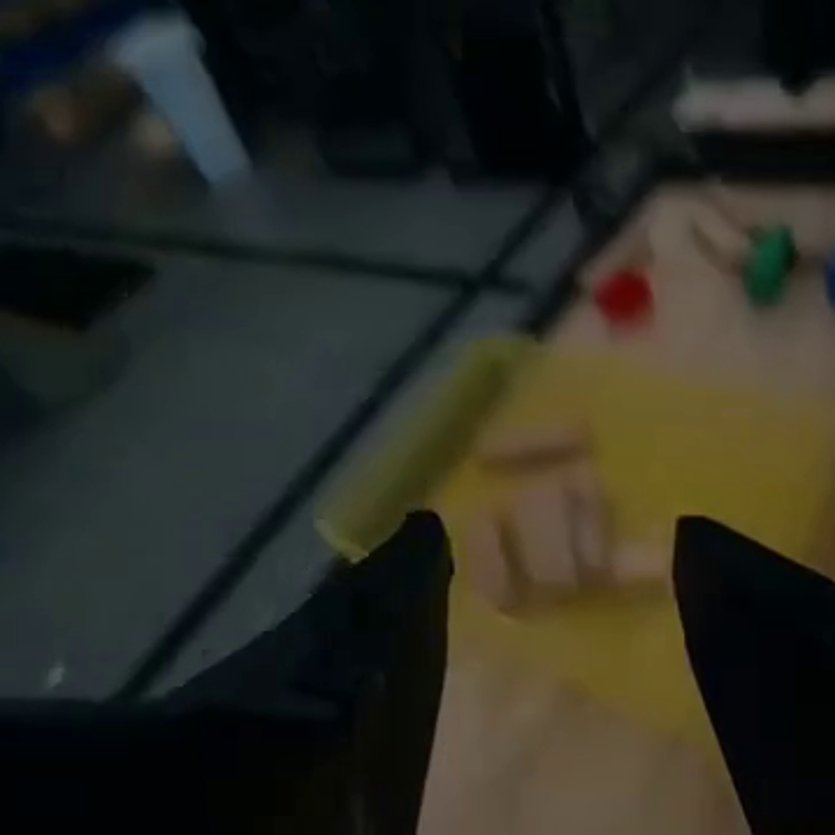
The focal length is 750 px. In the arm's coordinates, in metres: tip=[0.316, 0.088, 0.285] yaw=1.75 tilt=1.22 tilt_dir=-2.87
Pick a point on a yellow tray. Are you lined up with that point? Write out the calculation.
Yellow tray: pixel (722, 453)
Where the gripper would land if it went straight down: below the image
Gap right in the image ≈ 0.060 m
Gap up in the image ≈ 0.277 m
Image right, in the arm's axes = (cos(yaw), sin(yaw)) = (cos(1.75), sin(1.75)) = (-0.178, 0.984)
Image up, in the arm's axes = (-sin(yaw), cos(yaw)) = (-0.984, -0.178)
Move = gap right × image right + gap up × image up = 0.060 × (-0.178, 0.984) + 0.277 × (-0.984, -0.178) = (-0.283, 0.010) m
New position = tip + move = (0.316, 0.088) + (-0.283, 0.010) = (0.033, 0.098) m
Distance to move = √((-0.283)² + 0.010²) = 0.283 m
Lined up (within 0.02 m)? 0.283 ≥ 0.02, so no
